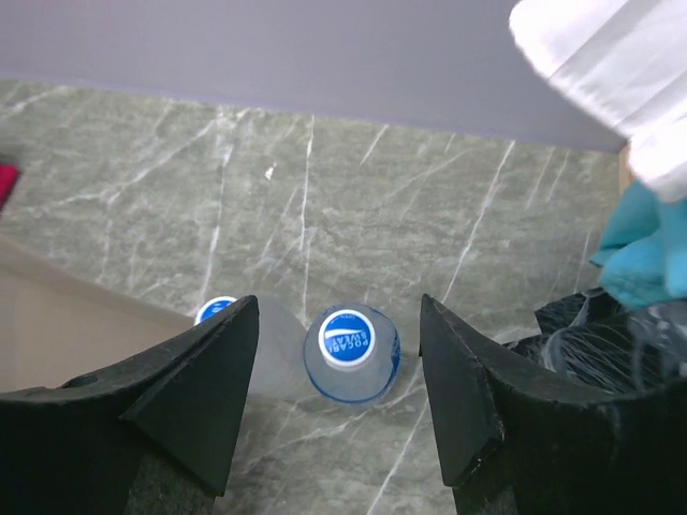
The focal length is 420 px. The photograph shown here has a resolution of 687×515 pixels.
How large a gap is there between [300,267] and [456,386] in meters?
0.37

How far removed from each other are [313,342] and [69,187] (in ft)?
1.41

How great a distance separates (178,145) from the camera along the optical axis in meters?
0.52

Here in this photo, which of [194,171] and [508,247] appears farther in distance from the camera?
[194,171]

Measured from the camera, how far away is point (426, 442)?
38.4 centimetres

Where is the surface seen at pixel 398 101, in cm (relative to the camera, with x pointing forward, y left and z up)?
(48.0, -5.4, 17.5)

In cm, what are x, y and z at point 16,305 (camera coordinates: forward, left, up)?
(19.3, 15.5, -2.3)

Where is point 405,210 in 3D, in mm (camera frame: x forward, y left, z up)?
(469, -59, 49)

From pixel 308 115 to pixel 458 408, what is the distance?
48.5 cm

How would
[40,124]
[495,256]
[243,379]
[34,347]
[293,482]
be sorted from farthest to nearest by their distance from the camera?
[40,124] → [495,256] → [293,482] → [34,347] → [243,379]

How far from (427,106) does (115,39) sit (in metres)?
0.37

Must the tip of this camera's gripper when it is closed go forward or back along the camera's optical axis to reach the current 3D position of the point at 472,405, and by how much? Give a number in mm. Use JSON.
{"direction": "back", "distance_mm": 68}

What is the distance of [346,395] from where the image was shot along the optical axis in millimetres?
247

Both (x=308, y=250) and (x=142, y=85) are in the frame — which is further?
(x=142, y=85)

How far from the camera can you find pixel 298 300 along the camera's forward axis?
0.44 meters

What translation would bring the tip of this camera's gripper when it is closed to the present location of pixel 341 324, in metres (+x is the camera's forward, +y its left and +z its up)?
(0.069, 0.000, -0.018)

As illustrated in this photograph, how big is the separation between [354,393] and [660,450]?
8.72 inches

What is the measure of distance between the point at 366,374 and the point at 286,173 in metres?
0.32

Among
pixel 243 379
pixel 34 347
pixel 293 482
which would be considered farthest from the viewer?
pixel 293 482

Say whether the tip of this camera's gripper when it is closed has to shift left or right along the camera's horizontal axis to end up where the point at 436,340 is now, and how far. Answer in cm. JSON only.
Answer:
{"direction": "right", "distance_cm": 2.9}

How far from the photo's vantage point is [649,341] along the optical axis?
13.5 cm

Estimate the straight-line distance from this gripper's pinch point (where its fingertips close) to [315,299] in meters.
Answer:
0.29

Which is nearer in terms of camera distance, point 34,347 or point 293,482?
point 34,347

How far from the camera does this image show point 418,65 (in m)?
0.43

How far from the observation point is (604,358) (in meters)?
0.15

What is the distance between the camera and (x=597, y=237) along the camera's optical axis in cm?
44.3

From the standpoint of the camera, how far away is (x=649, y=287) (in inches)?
7.41
